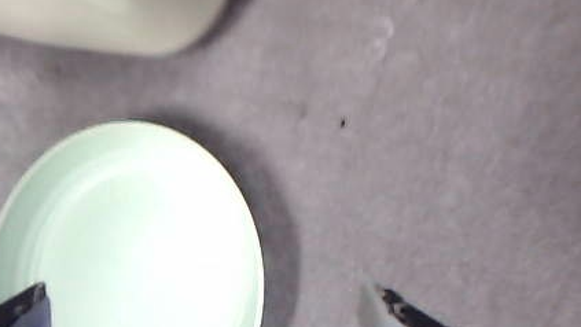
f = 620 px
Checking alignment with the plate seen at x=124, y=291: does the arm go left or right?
Left

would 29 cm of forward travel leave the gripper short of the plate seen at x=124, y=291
Nope

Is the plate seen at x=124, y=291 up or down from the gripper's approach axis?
Down

